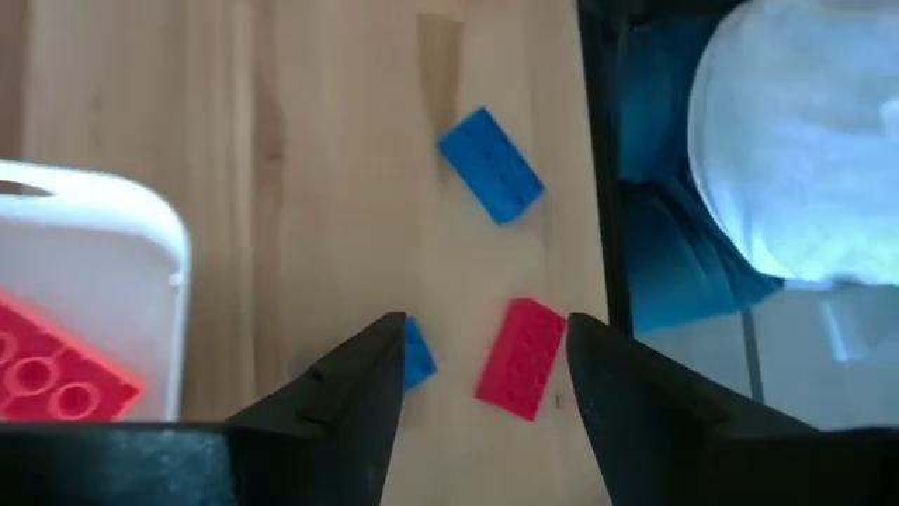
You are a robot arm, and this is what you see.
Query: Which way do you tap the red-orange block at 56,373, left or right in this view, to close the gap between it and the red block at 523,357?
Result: right
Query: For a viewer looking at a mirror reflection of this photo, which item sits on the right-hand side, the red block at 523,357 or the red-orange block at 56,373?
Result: the red-orange block
